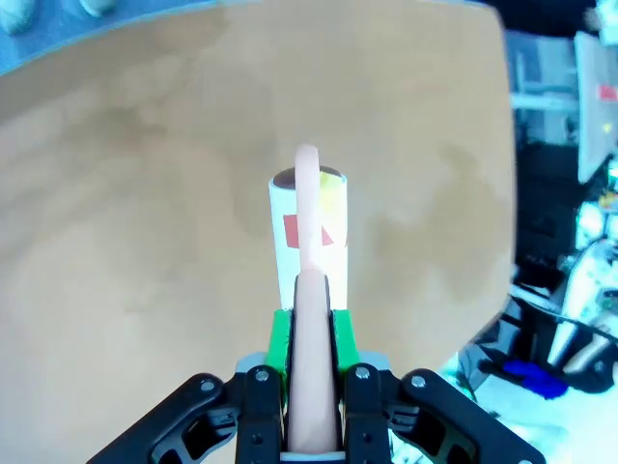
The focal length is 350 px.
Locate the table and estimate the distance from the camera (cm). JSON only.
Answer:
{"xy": [146, 242], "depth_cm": 26.1}

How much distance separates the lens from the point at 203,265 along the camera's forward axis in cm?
29.3

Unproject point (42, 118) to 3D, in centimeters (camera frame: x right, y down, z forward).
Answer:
(-19.2, -8.5, 19.0)

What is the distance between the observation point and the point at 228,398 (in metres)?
0.098

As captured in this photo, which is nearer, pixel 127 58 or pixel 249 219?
pixel 127 58

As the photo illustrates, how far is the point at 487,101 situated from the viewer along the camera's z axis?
46.0 centimetres

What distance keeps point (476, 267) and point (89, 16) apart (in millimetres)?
613

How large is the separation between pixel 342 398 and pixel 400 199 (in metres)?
0.328

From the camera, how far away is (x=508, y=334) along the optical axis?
2086 millimetres

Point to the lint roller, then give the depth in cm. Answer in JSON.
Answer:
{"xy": [306, 227], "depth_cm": 15.1}

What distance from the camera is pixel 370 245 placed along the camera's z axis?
1.288 ft

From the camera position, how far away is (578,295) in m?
1.411

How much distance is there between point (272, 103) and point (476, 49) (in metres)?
0.348

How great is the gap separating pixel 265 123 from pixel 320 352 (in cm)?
22.3

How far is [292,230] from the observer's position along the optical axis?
171 millimetres

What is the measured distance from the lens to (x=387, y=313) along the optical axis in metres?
0.442

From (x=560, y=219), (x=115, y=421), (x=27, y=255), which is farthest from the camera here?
(x=560, y=219)

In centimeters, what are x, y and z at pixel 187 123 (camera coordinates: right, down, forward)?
(-9.4, -8.9, 25.4)

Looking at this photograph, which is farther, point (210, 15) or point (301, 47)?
point (301, 47)
